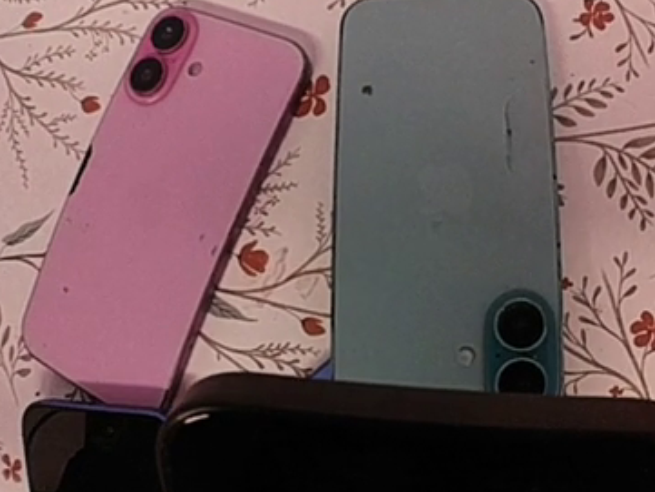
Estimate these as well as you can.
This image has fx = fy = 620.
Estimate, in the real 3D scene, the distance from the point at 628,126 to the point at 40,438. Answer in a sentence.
The direct distance between the point at 628,126 and the point at 40,438 works out to 23.9 centimetres.
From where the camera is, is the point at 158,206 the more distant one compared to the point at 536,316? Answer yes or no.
yes
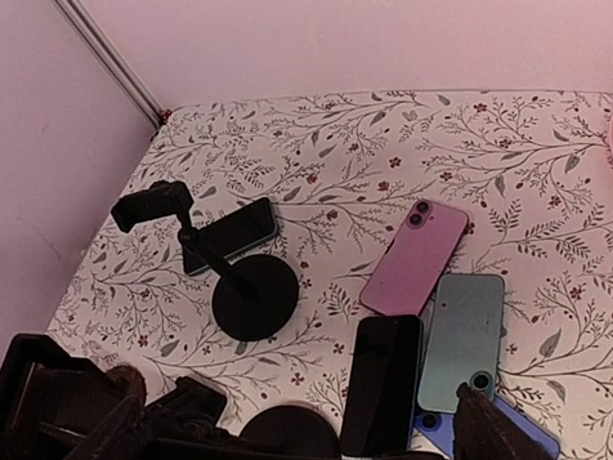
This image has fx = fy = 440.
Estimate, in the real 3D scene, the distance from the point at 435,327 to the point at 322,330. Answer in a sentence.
The direct distance between the point at 435,327 and the point at 322,330 works out to 12.5 centimetres.
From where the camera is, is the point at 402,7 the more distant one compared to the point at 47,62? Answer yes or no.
no
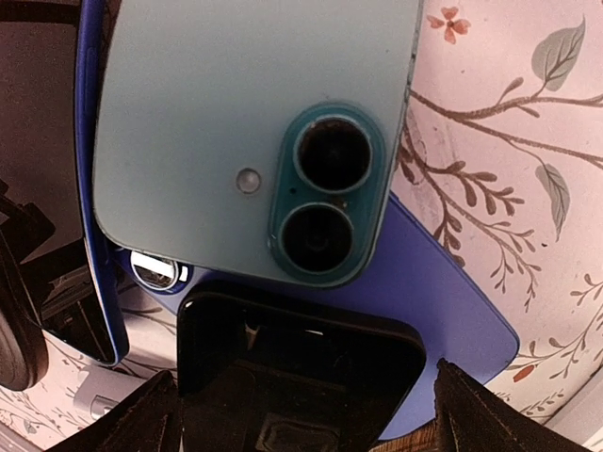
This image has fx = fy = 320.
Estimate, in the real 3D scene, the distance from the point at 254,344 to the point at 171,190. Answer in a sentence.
The direct distance between the point at 254,344 and the point at 171,190 works out to 4.8 centimetres.
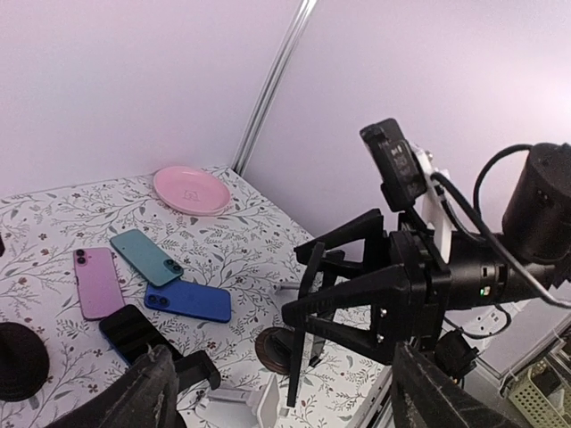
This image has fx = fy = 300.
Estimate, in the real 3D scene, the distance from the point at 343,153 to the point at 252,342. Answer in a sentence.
The direct distance between the point at 343,153 and the point at 252,342 works out to 51.8 centimetres.
